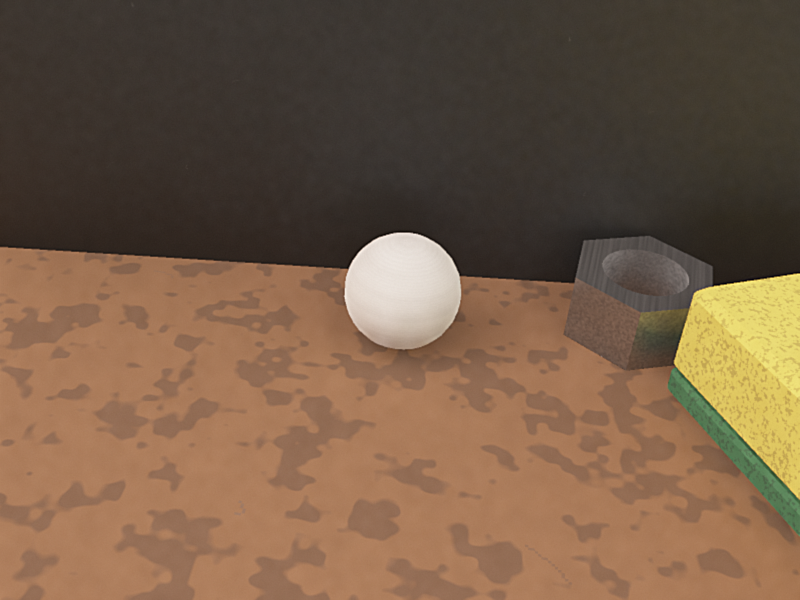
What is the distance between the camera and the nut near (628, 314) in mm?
240 millimeters
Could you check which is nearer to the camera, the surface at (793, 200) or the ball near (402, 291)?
the ball near (402, 291)
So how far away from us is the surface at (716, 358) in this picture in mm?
222 millimeters
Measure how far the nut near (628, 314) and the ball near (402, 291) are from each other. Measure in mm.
54 millimeters
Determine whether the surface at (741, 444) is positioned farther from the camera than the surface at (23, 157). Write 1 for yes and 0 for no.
0
